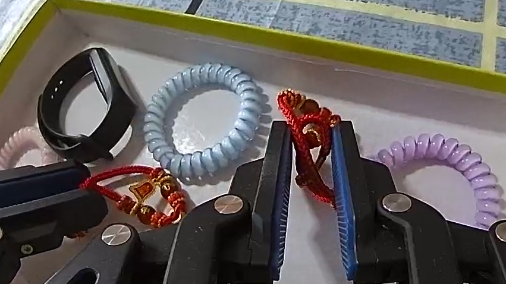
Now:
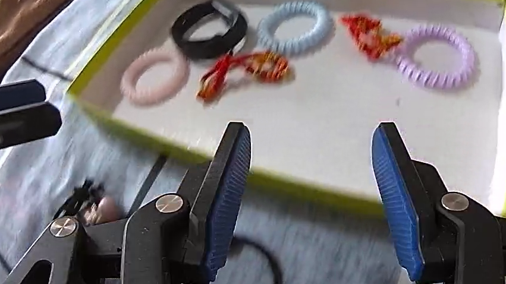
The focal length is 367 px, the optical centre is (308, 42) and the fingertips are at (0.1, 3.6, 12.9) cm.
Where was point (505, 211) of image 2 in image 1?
out of view
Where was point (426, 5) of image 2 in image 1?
[433, 97]
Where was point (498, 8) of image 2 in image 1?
out of view
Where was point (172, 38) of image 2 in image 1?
[37, 118]
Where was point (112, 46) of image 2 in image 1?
out of view
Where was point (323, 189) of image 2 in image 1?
out of view
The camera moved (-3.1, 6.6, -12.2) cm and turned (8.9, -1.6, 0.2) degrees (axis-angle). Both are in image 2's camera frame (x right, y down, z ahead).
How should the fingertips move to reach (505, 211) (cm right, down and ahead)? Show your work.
In image 1: out of view, so can't triangulate
Estimated depth ~ 12.2 cm
Right of the camera ~ 8.0 cm
Down from the camera ~ 6.9 cm
Offset = (right, down, depth) - fingertips = (8.0, 6.9, 12.2) - (0.1, 3.6, 12.9) = (7.9, 3.3, -0.7) cm
Would the fingertips close on that exact spot? no
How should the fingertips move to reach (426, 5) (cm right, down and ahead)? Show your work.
In image 1: (433, 97)
Lens distortion: small
Without the rotation = (433, 97) rotated by (-8.9, 1.6, -0.2) degrees = (450, 158)
Shift in y = 158 - 5 = 153 px
Pixels from centre = 158 - 42 = 116 px
Depth = (focal length * move down - pixels from centre * move ahead) / shift = (367 * 6.6 - 116 * (-12.2)) / 153 = (2422.2 - (-1415.2)) / 153 = 3837.4 / 153 = 25.1 cm
Right of the camera ~ 8.4 cm
Down from the camera ~ -2.6 cm
Offset = (right, down, depth) - fingertips = (8.4, -2.6, 25.1) - (0.1, 3.6, 12.9) = (8.3, -6.2, 12.2) cm
Would the fingertips close on that exact spot? no
